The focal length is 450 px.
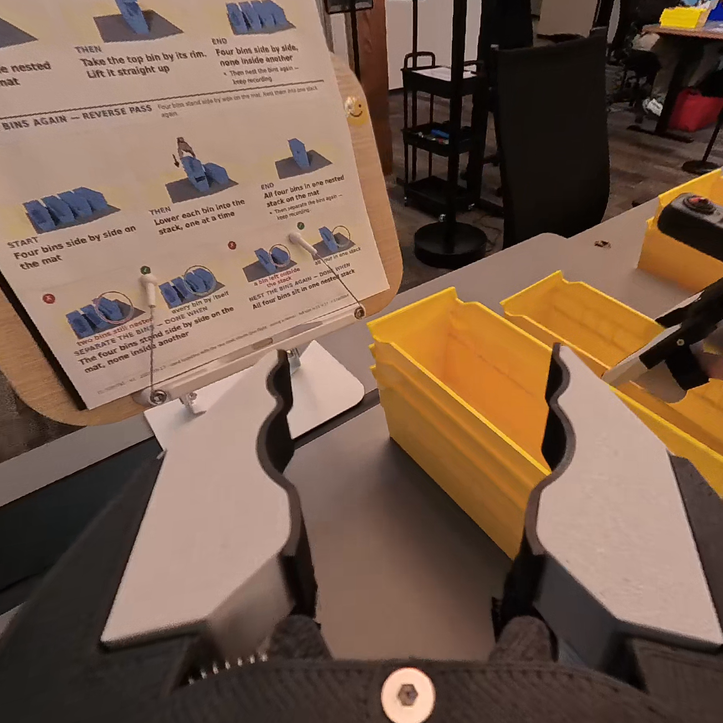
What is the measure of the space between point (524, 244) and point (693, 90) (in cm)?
422.0

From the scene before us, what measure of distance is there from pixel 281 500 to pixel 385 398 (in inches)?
14.98

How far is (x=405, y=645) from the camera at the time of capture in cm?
33.8

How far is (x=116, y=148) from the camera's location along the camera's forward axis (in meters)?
0.348

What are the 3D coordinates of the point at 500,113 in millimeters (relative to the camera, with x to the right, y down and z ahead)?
(286, -495, 893)

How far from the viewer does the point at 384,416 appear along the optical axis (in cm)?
52.9

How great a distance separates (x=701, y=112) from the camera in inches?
141.15

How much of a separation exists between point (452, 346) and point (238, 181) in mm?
250

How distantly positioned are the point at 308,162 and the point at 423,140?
7.660 feet

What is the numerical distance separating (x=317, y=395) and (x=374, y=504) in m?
0.170

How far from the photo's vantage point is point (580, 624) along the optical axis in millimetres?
60

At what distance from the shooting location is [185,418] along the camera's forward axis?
0.547 meters

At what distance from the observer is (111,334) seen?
36.7 centimetres

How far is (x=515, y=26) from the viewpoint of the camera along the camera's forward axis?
8.713 feet

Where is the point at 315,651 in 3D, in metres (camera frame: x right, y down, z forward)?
(-0.006, 0.038, 0.057)

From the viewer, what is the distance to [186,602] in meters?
0.066

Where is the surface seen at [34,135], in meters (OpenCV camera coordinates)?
(-0.204, -0.143, 0.326)

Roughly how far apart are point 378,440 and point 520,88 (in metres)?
0.824
